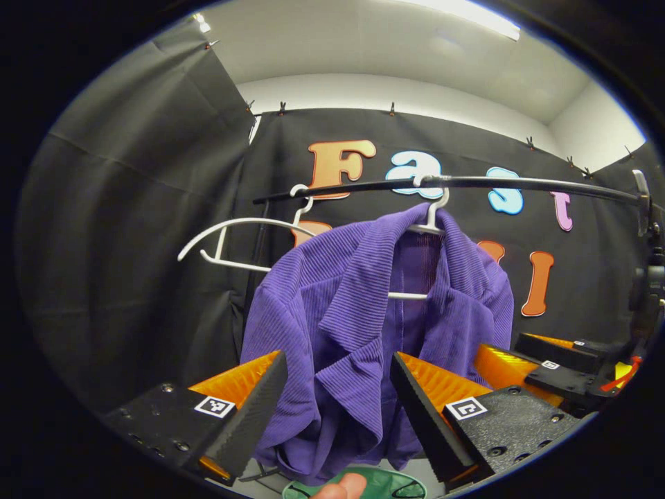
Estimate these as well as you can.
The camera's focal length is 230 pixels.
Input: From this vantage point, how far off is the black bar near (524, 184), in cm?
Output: The distance from the camera to the black bar near (524, 184) is 18.9 cm.
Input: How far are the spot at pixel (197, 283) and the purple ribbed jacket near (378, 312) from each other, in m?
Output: The actual distance between the spot at pixel (197, 283) and the purple ribbed jacket near (378, 312) is close to 0.689 m.
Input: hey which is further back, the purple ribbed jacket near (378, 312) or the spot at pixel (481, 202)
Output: Between the purple ribbed jacket near (378, 312) and the spot at pixel (481, 202), the more distant from the lens is the spot at pixel (481, 202).
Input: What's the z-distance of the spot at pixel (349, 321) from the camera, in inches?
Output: In this image, the depth of the spot at pixel (349, 321) is roughly 8.2 in.
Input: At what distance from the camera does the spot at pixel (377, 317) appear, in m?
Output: The spot at pixel (377, 317) has a depth from the camera of 0.201 m.
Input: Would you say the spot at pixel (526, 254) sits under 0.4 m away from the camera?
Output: no
